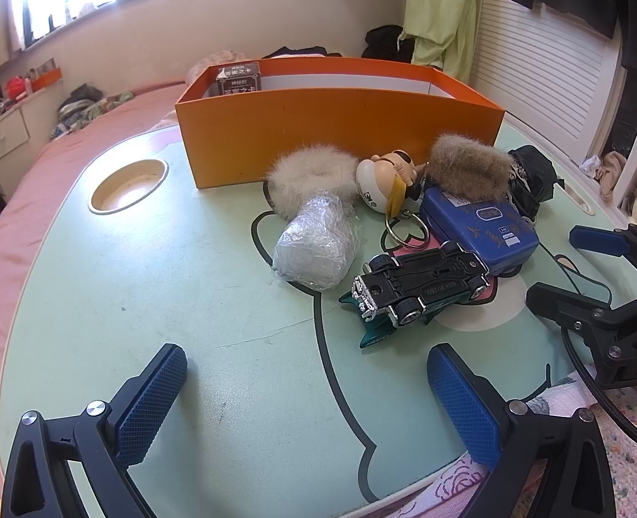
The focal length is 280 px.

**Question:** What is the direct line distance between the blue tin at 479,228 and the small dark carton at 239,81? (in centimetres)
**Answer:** About 22.7 centimeters.

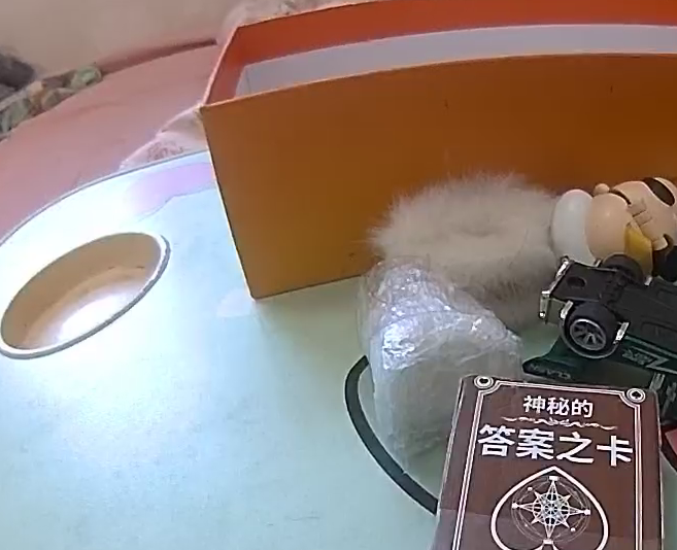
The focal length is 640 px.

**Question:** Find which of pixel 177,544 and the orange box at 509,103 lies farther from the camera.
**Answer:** The orange box at 509,103.

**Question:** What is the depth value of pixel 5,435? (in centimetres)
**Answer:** About 18.2 centimeters.

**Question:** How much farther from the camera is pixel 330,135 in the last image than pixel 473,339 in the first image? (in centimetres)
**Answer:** 5.9 centimeters.

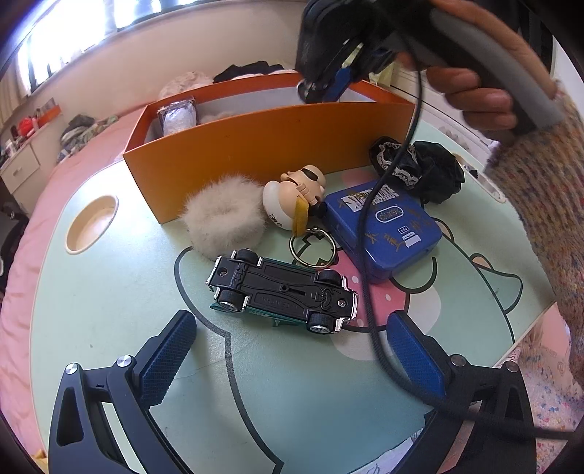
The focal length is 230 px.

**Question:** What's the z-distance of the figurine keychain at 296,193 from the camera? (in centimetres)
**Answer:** About 12.6 centimeters.

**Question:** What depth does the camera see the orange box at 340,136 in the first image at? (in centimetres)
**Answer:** About 18.0 centimeters.

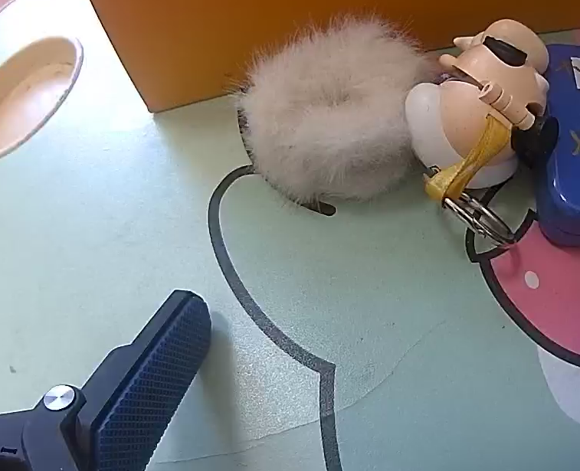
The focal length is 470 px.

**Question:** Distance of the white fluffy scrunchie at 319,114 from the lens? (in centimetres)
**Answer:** About 11.8 centimeters.

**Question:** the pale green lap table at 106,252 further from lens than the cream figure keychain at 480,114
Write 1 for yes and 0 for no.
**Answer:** 1

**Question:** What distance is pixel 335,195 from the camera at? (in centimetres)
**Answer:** About 12.9 centimeters.

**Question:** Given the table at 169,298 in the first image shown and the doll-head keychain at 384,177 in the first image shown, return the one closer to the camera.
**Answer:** The table.

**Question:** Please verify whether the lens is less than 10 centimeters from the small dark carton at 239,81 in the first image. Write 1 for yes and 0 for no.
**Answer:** 0

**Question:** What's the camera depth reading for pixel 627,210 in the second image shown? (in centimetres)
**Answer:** About 16.1 centimeters.

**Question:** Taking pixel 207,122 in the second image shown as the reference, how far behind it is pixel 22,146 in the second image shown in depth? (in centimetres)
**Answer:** About 97.9 centimeters.

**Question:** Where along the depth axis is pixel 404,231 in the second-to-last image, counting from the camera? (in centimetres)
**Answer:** About 12.3 centimeters.

